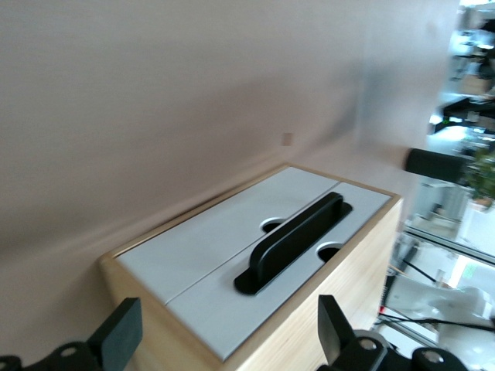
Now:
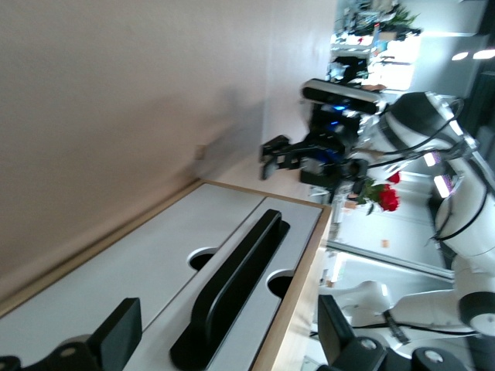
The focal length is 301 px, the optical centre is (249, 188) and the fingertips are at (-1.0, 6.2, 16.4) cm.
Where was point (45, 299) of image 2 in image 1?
[166, 237]
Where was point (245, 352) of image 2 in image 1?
[285, 291]
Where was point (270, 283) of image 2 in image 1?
[321, 251]
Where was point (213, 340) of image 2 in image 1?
[264, 279]
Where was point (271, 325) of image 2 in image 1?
[309, 279]
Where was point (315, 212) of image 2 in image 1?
[383, 198]
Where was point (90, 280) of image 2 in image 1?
[194, 229]
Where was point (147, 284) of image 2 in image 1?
[229, 237]
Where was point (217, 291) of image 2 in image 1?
[268, 246]
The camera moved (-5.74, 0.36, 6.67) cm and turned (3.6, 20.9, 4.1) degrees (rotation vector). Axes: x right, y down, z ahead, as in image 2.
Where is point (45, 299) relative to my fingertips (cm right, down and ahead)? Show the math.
Match in image 1: (166, 237)
Lens distortion: small, but the parallax is too slight for a reliable depth
Depth by eye: about 23.7 cm
Right of the camera: about -16.3 cm
Down from the camera: about 8.8 cm
From the fingertips = (right, down, depth) - fingertips = (-16.3, 8.8, 23.7) - (-1.0, 6.2, 16.4) = (-15.3, 2.6, 7.3) cm
Would the fingertips close on that exact spot? no
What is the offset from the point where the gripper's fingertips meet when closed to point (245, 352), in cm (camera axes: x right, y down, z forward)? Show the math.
Match in image 1: (285, 291)
Lens distortion: small
With the camera's turn undone = (285, 291) rotated by (-3.6, -20.9, -4.1) degrees = (182, 316)
Disparity in x = 182 - 245 = -63 px
Pixels from centre = 182 - 249 = -67 px
Depth = (focal length * move right - pixels from centre * move ahead) / disparity = (301 * (-5.74) - (-67) * 6.67) / (-63) = (-1727.74 - (-446.89)) / (-63) = -1280.85 / (-63) = 20.3 cm
Right of the camera = (x - centre x) * depth / focal length = (245 - 249) * 20.3 / 301 = -0.3 cm
Down from the camera = (y - centre y) * depth / focal length = (352 - 188) * 20.3 / 301 = 11.1 cm
From the fingertips = (right, down, depth) - fingertips = (-0.3, 11.1, 20.3) - (-1.0, 6.2, 16.4) = (0.7, 4.9, 3.9) cm
Would the fingertips close on that exact spot? no
